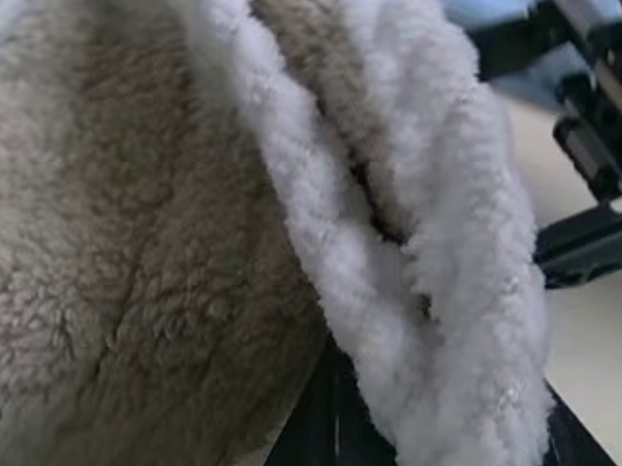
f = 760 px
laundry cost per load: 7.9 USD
[request] Distance from the spot at pixel (176,139) to the towel seen at (108,370)? Roughly is fine.
[reply] Approximately 3cm.
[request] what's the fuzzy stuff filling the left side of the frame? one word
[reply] Fabric
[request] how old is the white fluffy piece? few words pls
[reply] Can't tell from the photo
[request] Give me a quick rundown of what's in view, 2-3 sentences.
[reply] A close-up of fluffy material, with a tan-brown piece on the left and a white piece running down the middle. Black mechanical parts show at the upper right and along the bottom edge. The background on the right is pale and blurry, with some blue near the top.
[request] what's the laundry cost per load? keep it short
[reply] 7.9 USD per load
[request] Distance between the spot at pixel (434,131) and the spot at pixel (141,391) please
Roughly is fine.
[reply] Approximately 5cm.
